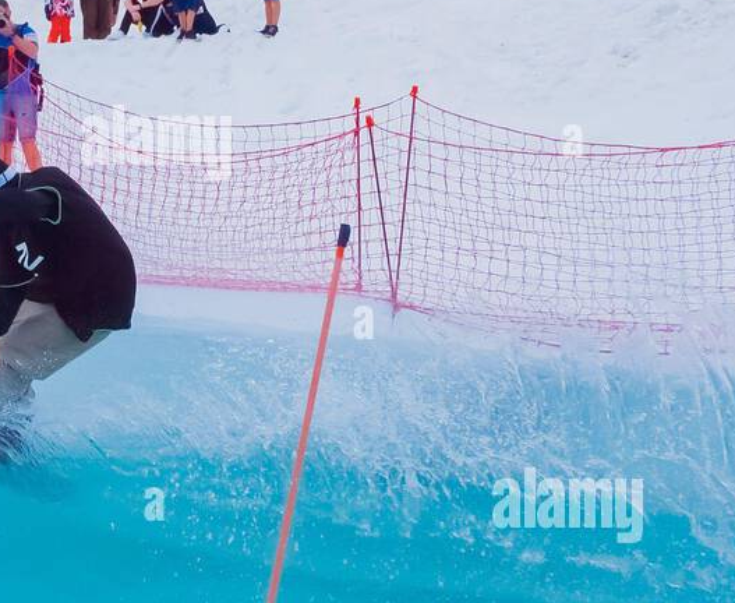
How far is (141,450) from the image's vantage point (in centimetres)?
724

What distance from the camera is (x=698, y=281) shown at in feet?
32.7

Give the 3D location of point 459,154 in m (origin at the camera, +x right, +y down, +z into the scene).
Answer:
(0.84, -1.37, 12.68)

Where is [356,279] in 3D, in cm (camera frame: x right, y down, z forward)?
(-9, -17, 1015)

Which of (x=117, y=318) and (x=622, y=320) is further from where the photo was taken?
(x=622, y=320)

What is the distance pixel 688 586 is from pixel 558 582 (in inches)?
21.8

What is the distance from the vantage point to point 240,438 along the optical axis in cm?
745

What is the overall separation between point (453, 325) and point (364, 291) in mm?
982

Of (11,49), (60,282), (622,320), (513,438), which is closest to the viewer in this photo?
(60,282)

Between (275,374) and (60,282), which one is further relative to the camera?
(275,374)

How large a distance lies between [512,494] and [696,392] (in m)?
1.63

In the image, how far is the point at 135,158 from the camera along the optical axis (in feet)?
41.3

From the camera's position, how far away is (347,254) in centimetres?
1072

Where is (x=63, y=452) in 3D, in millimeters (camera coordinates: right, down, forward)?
(-1611, 809, 7068)

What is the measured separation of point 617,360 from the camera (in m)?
8.63

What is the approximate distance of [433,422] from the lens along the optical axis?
7833 millimetres

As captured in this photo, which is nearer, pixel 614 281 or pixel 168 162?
pixel 614 281

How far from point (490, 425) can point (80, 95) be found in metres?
8.16

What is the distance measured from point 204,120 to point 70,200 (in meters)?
8.25

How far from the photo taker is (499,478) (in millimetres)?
7354

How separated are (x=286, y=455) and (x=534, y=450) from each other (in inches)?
53.9

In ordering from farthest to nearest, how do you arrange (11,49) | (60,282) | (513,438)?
(11,49) → (513,438) → (60,282)

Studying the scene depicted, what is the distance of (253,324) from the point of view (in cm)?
943
